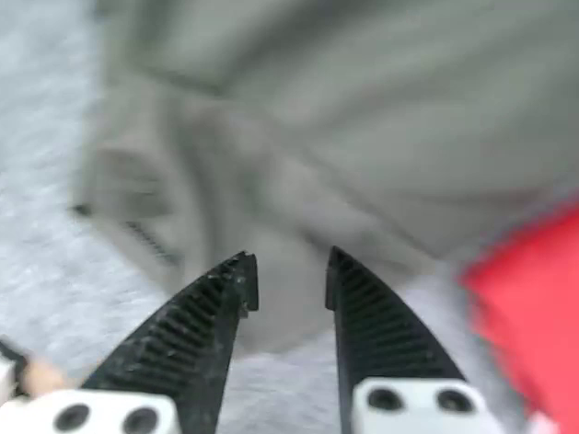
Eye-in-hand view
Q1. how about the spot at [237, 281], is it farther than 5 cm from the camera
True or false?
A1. true

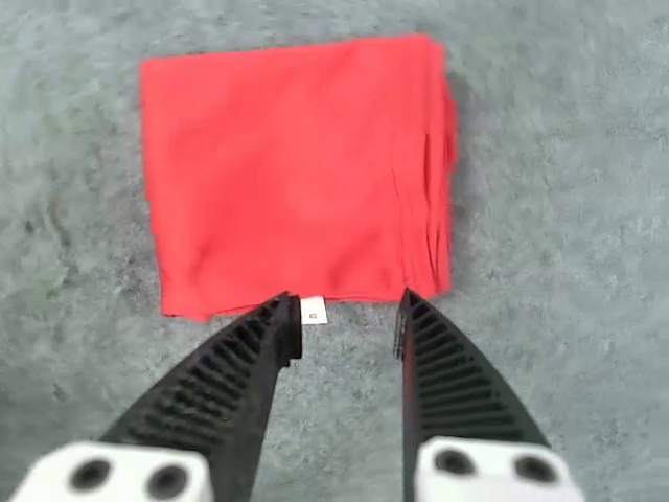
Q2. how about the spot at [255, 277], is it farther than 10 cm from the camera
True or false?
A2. true

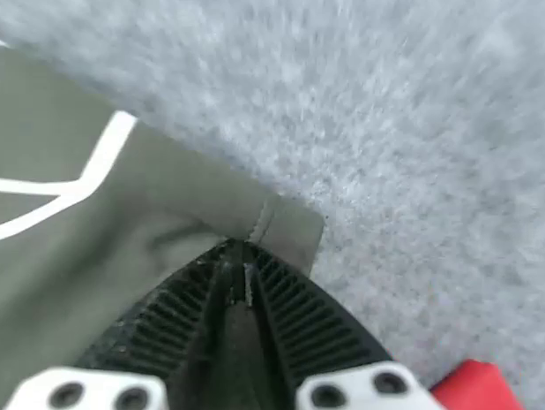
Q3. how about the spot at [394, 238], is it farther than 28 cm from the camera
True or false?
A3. false

